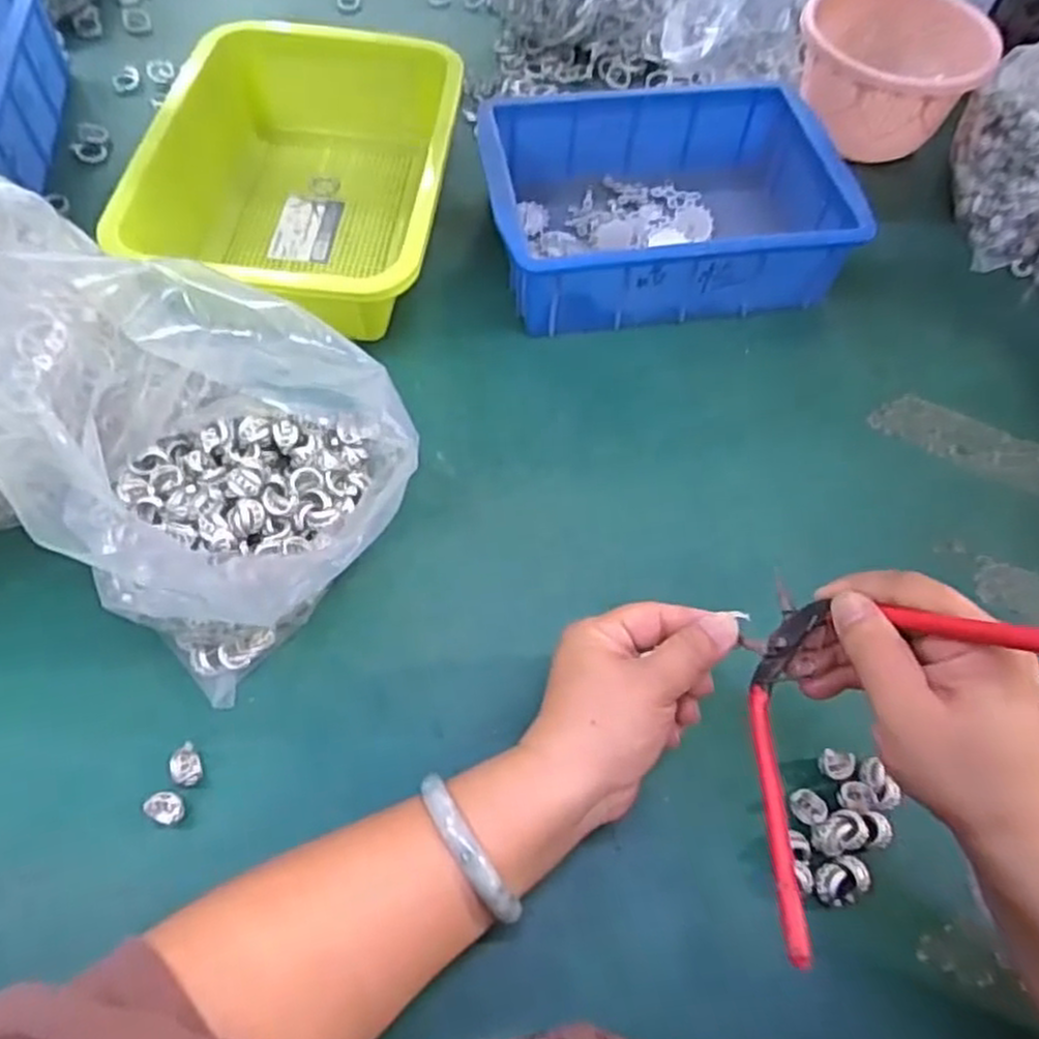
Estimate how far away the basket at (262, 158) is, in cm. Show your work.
Endpoints: (147, 128), (432, 229)
Real size ≈ 21.6 cm
Size in pixels = √((432 − 147)² + (229 − 128)²) = 302 px
Focal length ≈ 790 px
Depth = focal length × real size ÷ size in pixels = 790 × 21.6 ÷ 302 = 56.5 cm
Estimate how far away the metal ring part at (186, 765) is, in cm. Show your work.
Endpoints: (188, 741), (187, 788)
Real size ≈ 2.3 cm
Size in pixels = √((188 − 187)² + (788 − 741)²) = 47 px
Depth = focal length × real size ÷ size in pixels = 790 × 2.3 ÷ 47 = 38.7 cm
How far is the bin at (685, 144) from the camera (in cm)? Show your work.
Endpoints: (492, 220), (858, 183)
Real size ≈ 26.7 cm
Size in pixels = √((858 − 492)² + (220 − 183)²) = 368 px
Depth = focal length × real size ÷ size in pixels = 790 × 26.7 ÷ 368 = 57.3 cm
